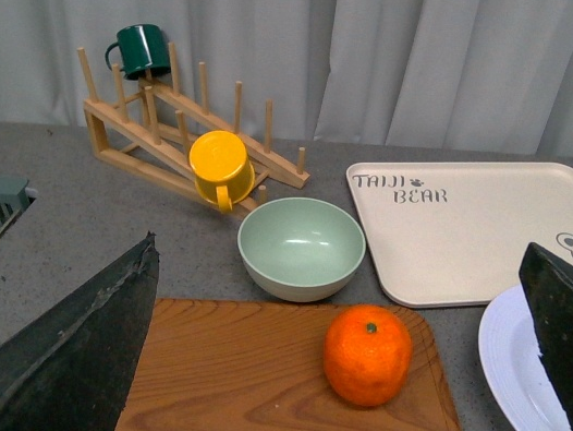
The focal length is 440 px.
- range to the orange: 12.9 in.
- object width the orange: 2.7 in.
